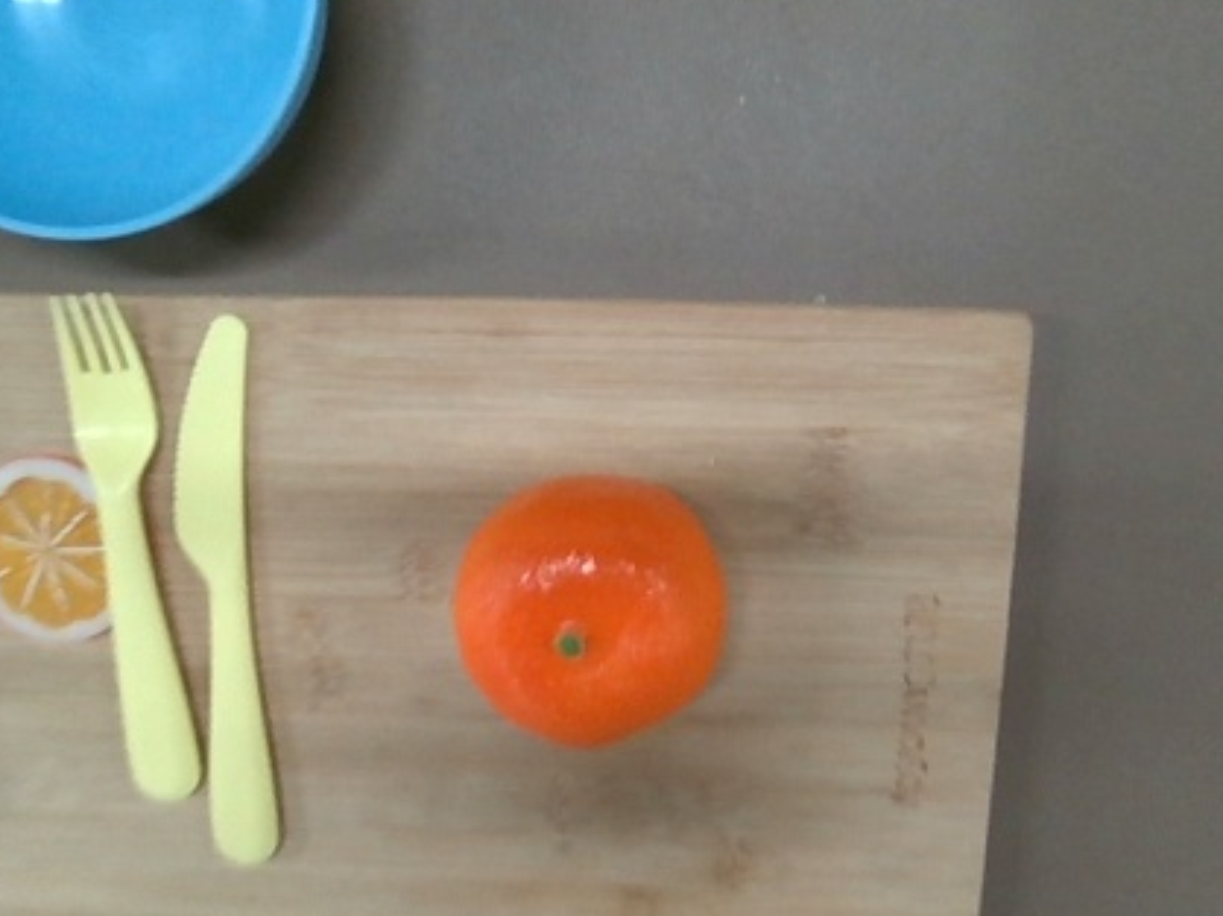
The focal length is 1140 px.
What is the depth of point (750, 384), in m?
0.332
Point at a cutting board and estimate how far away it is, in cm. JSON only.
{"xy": [706, 876], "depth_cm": 36.4}
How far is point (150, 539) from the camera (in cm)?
34.7
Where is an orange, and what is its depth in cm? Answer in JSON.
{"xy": [589, 583], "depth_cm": 28.6}
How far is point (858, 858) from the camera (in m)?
0.361
